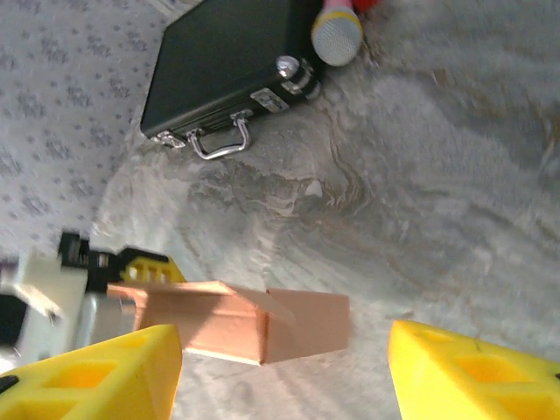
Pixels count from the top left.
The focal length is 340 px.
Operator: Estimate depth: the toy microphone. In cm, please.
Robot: It's about 33.6 cm away.
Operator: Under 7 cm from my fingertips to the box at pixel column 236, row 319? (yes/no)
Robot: No
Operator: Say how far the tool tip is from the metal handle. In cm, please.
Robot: I'd put it at 42.8 cm.
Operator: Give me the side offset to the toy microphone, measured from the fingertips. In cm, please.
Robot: Maybe 5.6 cm to the right.
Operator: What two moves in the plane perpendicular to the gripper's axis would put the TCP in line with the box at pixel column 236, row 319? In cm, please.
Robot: Move the gripper 2.7 cm to the left and 7.5 cm down.
